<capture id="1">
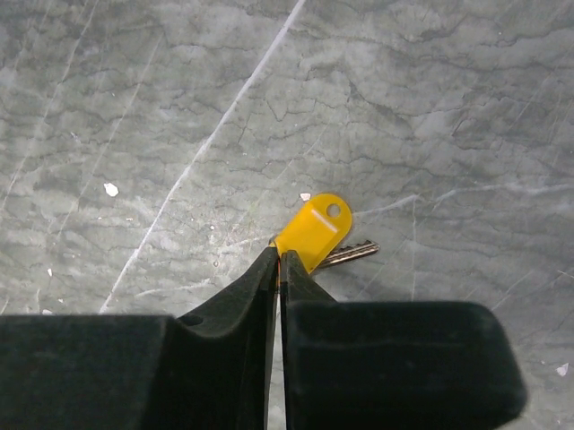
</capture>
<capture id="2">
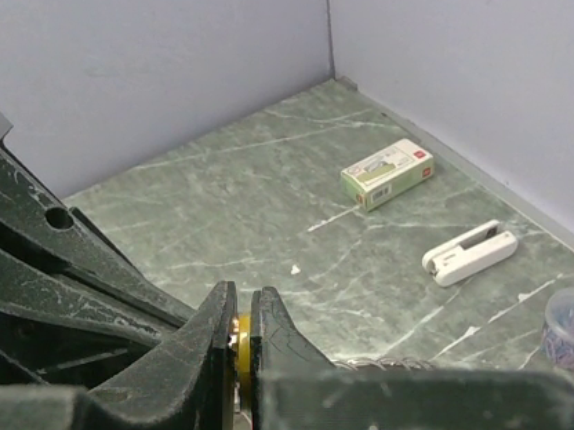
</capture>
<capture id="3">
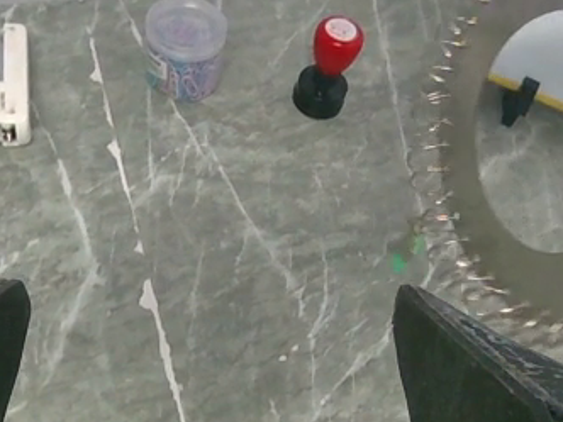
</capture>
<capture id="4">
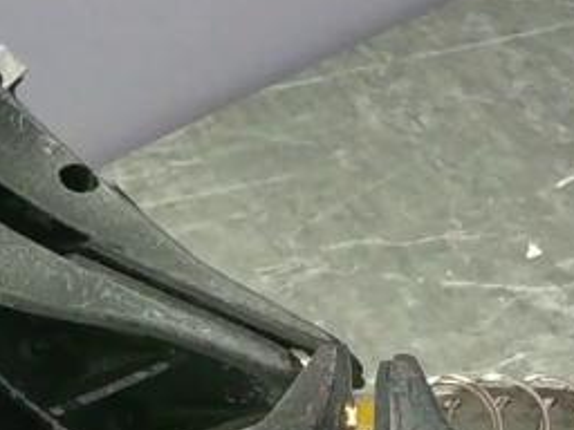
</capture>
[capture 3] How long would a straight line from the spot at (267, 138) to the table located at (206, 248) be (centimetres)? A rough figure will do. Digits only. 11
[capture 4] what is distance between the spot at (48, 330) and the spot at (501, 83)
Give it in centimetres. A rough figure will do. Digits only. 61
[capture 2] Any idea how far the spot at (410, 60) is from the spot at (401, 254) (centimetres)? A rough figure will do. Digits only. 30
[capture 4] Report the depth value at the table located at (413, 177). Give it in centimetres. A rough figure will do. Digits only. 70
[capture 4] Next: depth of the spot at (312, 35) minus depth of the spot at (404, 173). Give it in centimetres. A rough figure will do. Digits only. 15
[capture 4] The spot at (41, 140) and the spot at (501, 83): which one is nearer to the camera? spot at (41, 140)
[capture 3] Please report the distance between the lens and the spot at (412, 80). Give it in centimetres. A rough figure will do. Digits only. 57
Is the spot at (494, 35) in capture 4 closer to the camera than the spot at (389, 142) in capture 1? no
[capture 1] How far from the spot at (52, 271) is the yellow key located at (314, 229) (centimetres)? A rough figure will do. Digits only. 15
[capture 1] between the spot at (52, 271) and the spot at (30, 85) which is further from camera spot at (52, 271)
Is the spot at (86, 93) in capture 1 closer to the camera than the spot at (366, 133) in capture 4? yes
